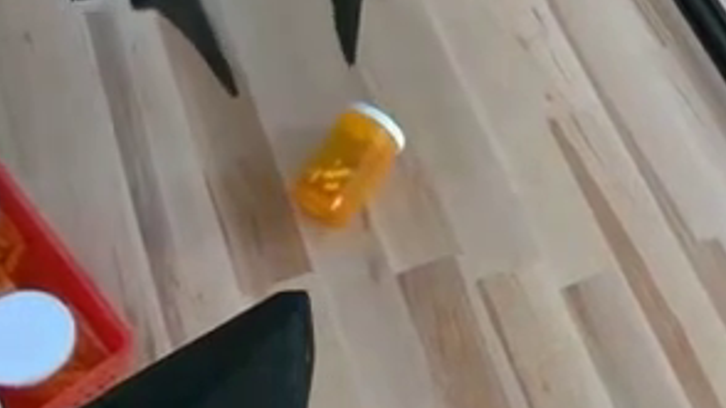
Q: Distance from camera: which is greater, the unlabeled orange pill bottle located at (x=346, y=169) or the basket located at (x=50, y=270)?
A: unlabeled orange pill bottle
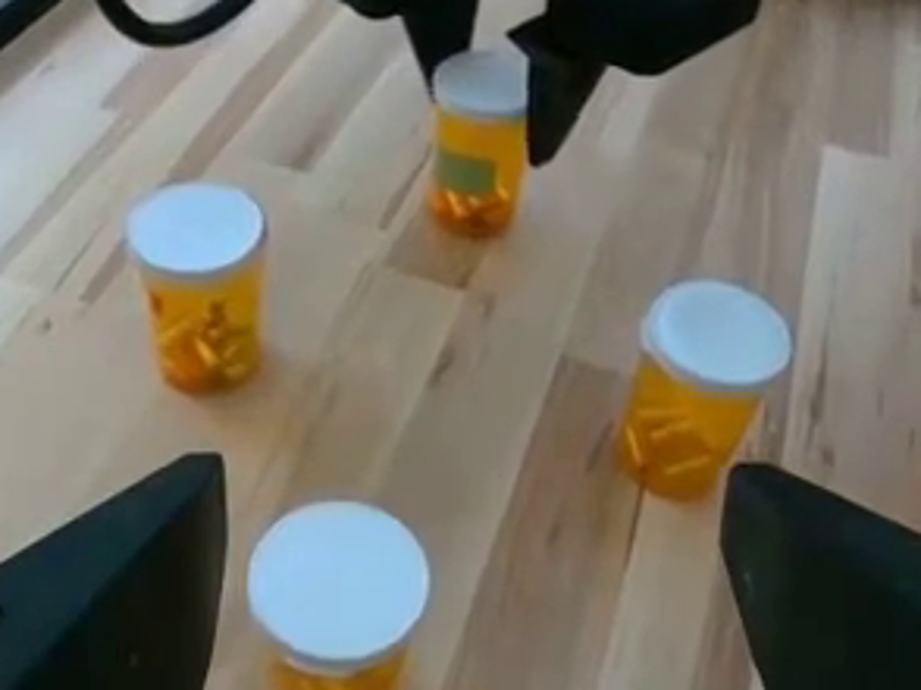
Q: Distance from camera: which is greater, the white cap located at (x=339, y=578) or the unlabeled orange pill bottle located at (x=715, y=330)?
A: unlabeled orange pill bottle
